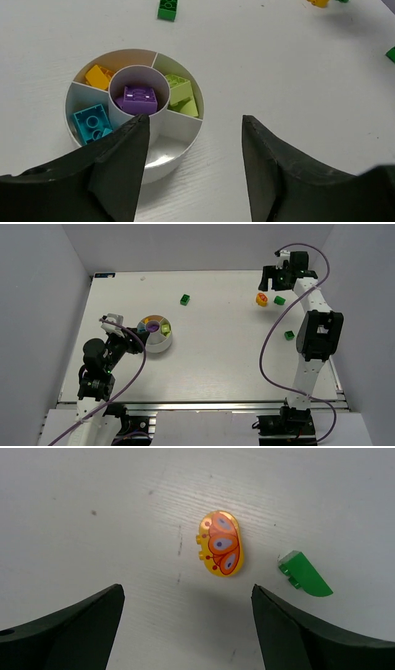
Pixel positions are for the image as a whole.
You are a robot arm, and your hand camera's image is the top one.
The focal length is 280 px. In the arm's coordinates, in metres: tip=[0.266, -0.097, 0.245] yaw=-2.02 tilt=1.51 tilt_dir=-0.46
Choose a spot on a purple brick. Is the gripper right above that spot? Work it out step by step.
Purple brick: at (137, 99)
Going straight down, the gripper lands at: (149, 213)
Error right in the image: about -0.034 m
Error up in the image: about 0.079 m
Image right, in the arm's axes = (cos(yaw), sin(yaw)) = (cos(-2.02), sin(-2.02)) = (-0.434, -0.901)
Image up, in the arm's axes = (-sin(yaw), cos(yaw)) = (0.901, -0.434)
Move = error right * image right + error up * image up = -0.034 * (-0.434, -0.901) + 0.079 * (0.901, -0.434) = (0.086, -0.004) m
Goal = tip + move = (0.266, -0.097) + (0.086, -0.004) = (0.352, -0.101) m
Length of the move = sqrt(0.086^2 + (-0.004)^2) = 0.086 m
Lined up (within 0.02 m)? 0.086 >= 0.02, so no
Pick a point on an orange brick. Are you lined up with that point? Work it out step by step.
Orange brick: at (98, 77)
Going straight down, the gripper lands at: (149, 213)
Error right in the image: about -0.081 m
Error up in the image: about 0.121 m
Image right, in the arm's axes = (cos(yaw), sin(yaw)) = (cos(-2.02), sin(-2.02)) = (-0.434, -0.901)
Image up, in the arm's axes = (-sin(yaw), cos(yaw)) = (0.901, -0.434)
Move = error right * image right + error up * image up = -0.081 * (-0.434, -0.901) + 0.121 * (0.901, -0.434) = (0.144, 0.020) m
Goal = tip + move = (0.266, -0.097) + (0.144, 0.020) = (0.410, -0.077) m
Length of the move = sqrt(0.144^2 + 0.020^2) = 0.145 m
Lined up (within 0.02 m)? 0.145 >= 0.02, so no
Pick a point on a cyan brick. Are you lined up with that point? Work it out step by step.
Cyan brick: at (93, 121)
Going straight down, the gripper lands at: (149, 213)
Error right in the image: about -0.078 m
Error up in the image: about 0.078 m
Image right, in the arm's axes = (cos(yaw), sin(yaw)) = (cos(-2.02), sin(-2.02)) = (-0.434, -0.901)
Image up, in the arm's axes = (-sin(yaw), cos(yaw)) = (0.901, -0.434)
Move = error right * image right + error up * image up = -0.078 * (-0.434, -0.901) + 0.078 * (0.901, -0.434) = (0.104, 0.036) m
Goal = tip + move = (0.266, -0.097) + (0.104, 0.036) = (0.370, -0.061) m
Length of the move = sqrt(0.104^2 + 0.036^2) = 0.110 m
Lined up (within 0.02 m)? 0.110 >= 0.02, so no
